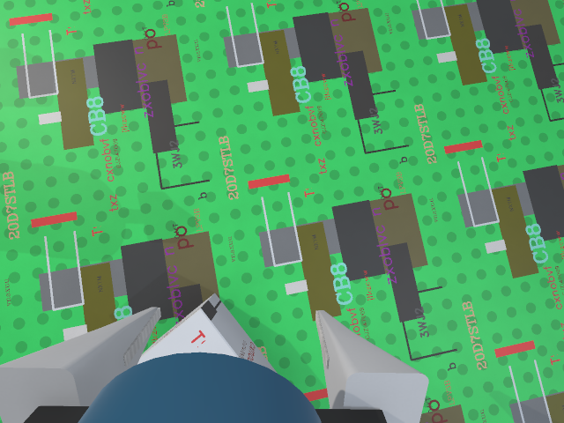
the surface at x=552, y=374 position wrt fingertips	Right 10.4 in / down 4.7 in / forward 2.7 in.
the surface at x=27, y=294 horizontal offset from tool tip	Left 7.5 in.
wrist-cam fingertip alignment to the surface at x=160, y=196	Left 3.3 in / up 1.4 in.
forward fingertip travel left to the surface at x=27, y=294	3.2 in.
the surface at x=160, y=196 camera range	8.8 in.
